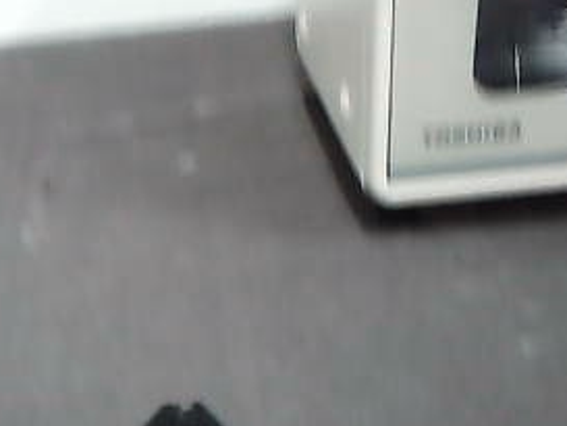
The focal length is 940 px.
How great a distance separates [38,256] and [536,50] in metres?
0.227

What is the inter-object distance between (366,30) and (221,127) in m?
0.173

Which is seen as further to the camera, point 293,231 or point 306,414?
point 293,231

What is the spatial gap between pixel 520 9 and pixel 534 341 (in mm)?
125

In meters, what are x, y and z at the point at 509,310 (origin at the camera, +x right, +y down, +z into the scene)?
(0.087, 0.038, 0.374)

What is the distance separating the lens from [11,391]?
33.5 centimetres

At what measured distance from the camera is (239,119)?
1.789ft

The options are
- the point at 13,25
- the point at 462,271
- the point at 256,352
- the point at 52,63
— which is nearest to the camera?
the point at 256,352

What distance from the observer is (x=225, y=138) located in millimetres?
525

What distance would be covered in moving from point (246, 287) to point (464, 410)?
0.108m

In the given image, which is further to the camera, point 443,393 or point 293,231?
point 293,231

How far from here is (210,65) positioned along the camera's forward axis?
0.629 m

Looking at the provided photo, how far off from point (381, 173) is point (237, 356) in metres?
0.101

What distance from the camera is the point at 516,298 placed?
1.252 feet

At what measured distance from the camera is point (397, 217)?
17.35 inches

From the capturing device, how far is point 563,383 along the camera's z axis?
0.336 meters

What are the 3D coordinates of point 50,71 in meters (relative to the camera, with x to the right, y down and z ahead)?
(-0.157, -0.096, 0.630)

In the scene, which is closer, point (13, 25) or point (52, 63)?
point (52, 63)

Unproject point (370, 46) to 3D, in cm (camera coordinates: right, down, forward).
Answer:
(3.4, -6.5, 37.9)

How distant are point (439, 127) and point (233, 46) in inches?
11.76

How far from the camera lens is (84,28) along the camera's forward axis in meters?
0.701

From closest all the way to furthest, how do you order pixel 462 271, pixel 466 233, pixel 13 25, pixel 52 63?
pixel 462 271 → pixel 466 233 → pixel 52 63 → pixel 13 25

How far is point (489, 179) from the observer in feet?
1.327
